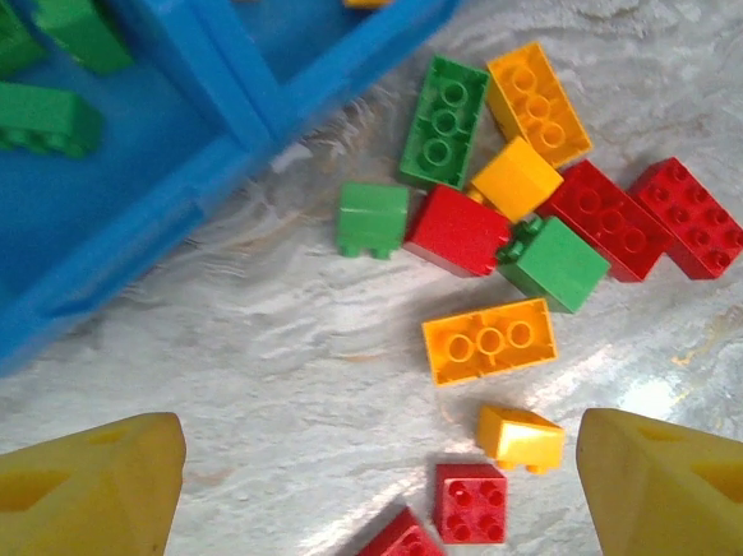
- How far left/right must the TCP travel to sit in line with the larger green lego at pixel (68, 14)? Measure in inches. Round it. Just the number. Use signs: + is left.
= 5
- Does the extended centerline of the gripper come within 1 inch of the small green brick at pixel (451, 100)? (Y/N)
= N
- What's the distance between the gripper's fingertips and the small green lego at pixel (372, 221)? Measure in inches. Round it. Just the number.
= 6
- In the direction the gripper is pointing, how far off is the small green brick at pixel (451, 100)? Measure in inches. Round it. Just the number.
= 8
